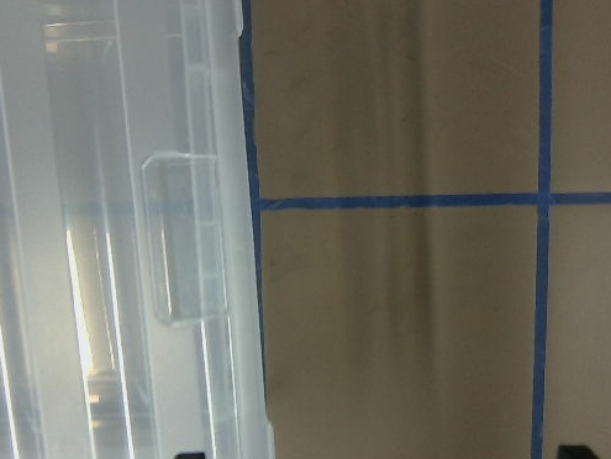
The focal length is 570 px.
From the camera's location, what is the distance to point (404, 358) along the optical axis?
474 millimetres

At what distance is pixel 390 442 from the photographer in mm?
481

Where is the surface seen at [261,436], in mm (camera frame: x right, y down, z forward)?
(-23, 109, 300)

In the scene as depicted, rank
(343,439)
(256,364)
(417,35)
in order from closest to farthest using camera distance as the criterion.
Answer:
(256,364) < (417,35) < (343,439)

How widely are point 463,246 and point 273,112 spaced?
0.615 ft

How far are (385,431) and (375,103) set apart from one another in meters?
0.274

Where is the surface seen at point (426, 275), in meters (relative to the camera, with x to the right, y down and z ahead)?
(0.100, 0.038, 0.468)

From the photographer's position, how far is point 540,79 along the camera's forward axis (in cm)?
45.1

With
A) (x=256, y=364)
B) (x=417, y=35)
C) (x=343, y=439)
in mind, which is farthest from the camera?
(x=343, y=439)

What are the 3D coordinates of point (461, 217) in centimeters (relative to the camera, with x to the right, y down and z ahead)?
(12.7, -1.0, 46.3)

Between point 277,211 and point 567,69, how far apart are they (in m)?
0.256

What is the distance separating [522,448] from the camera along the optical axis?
0.476 meters

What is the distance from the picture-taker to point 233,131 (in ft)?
1.046

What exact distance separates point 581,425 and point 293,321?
0.861 ft

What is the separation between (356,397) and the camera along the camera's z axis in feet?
1.571

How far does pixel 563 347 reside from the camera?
0.467 m

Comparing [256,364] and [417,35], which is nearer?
[256,364]

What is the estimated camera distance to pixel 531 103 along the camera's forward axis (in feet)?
1.486

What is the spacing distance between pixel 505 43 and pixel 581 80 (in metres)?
0.068

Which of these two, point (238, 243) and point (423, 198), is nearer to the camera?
point (238, 243)

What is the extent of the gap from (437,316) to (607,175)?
0.178 m

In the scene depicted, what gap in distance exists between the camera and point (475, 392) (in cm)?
47.4

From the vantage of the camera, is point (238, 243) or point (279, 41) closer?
point (238, 243)
